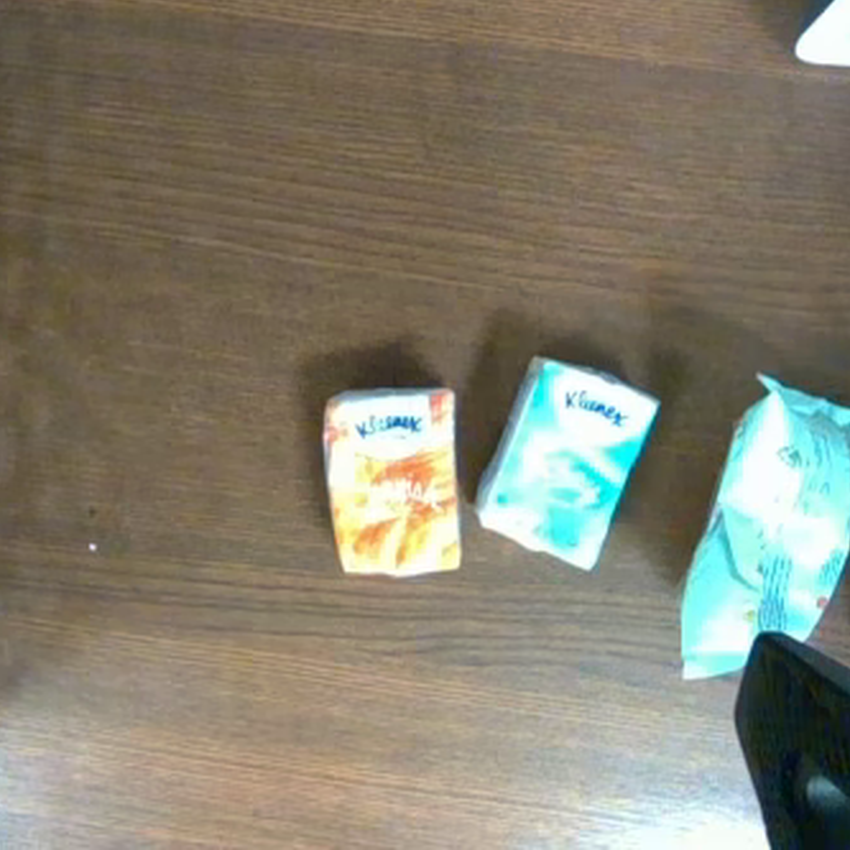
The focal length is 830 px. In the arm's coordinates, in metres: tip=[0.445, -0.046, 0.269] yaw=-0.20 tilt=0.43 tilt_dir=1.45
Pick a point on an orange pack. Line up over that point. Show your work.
Orange pack: at (389, 427)
Spot straight below the gripper: (358, 459)
Gap right in the image: about 0.012 m
Gap up in the image: about 0.014 m
Image right, in the arm's axes = (cos(yaw), sin(yaw)) = (cos(-0.20), sin(-0.20)) = (0.980, -0.199)
Image up, in the arm's axes = (-sin(yaw), cos(yaw)) = (0.199, 0.980)
Move = gap right * image right + gap up * image up = 0.012 * (0.980, -0.199) + 0.014 * (0.199, 0.980) = (0.015, 0.011) m
Target = tip + move = (0.445, -0.046) + (0.015, 0.011) = (0.460, -0.035) m
Distance to move = sqrt(0.015^2 + 0.011^2) = 0.019 m
Lined up already (within 0.02 m)? 0.019 < 0.02, so yes
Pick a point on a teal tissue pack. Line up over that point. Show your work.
Teal tissue pack: at (580, 417)
Spot straight below the gripper: (358, 459)
Gap right in the image: about 0.090 m
Gap up in the image: about 0.019 m
Image right, in the arm's axes = (cos(yaw), sin(yaw)) = (cos(-0.20), sin(-0.20)) = (0.980, -0.199)
Image up, in the arm's axes = (-sin(yaw), cos(yaw)) = (0.199, 0.980)
Move = gap right * image right + gap up * image up = 0.090 * (0.980, -0.199) + 0.019 * (0.199, 0.980) = (0.092, 0.001) m
Target = tip + move = (0.445, -0.046) + (0.092, 0.001) = (0.537, -0.045) m
Distance to move = sqrt(0.092^2 + 0.001^2) = 0.092 m
Lined up already (within 0.02 m)? 0.092 >= 0.02, so no
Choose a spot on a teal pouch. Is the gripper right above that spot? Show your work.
Teal pouch: at (774, 547)
Spot straight below the gripper: (358, 459)
Gap right in the image: about 0.163 m
Gap up in the image: about -0.031 m
Image right, in the arm's axes = (cos(yaw), sin(yaw)) = (cos(-0.20), sin(-0.20)) = (0.980, -0.199)
Image up, in the arm's axes = (-sin(yaw), cos(yaw)) = (0.199, 0.980)
Move = gap right * image right + gap up * image up = 0.163 * (0.980, -0.199) + (-0.031) * (0.199, 0.980) = (0.154, -0.063) m
Target = tip + move = (0.445, -0.046) + (0.154, -0.063) = (0.599, -0.109) m
Distance to move = sqrt(0.154^2 + (-0.063)^2) = 0.166 m
Lined up (within 0.02 m)? 0.166 >= 0.02, so no
